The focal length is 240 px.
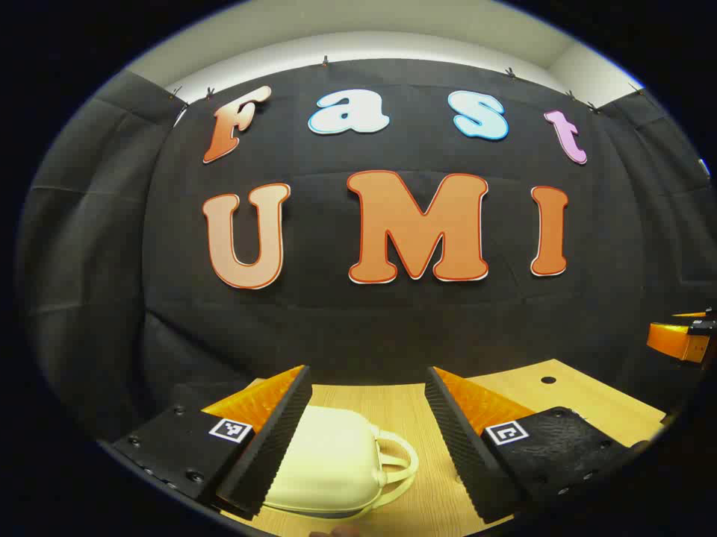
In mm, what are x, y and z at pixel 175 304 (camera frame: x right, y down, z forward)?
(-681, 147, 689)

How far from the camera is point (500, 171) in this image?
1.660ft

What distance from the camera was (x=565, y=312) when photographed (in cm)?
52.9

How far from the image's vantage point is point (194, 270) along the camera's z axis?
673 millimetres

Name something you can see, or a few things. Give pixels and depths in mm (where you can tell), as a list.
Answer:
- cream suitcase (334, 466)
- pale wooden table (408, 406): 598 mm

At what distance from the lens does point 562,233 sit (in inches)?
19.62

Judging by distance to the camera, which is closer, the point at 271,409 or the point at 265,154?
the point at 271,409

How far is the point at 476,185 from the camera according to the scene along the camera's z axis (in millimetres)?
523

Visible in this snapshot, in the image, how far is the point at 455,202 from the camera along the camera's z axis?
0.541 metres

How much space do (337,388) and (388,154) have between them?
842 mm

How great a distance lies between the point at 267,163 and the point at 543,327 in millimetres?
997

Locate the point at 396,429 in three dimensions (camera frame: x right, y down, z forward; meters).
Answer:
(0.093, 0.483, 0.488)

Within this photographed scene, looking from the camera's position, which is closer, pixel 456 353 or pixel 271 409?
pixel 271 409

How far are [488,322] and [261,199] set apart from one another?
0.748 m

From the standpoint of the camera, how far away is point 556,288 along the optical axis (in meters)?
0.528

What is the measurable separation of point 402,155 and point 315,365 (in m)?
0.725

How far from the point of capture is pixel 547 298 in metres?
0.537
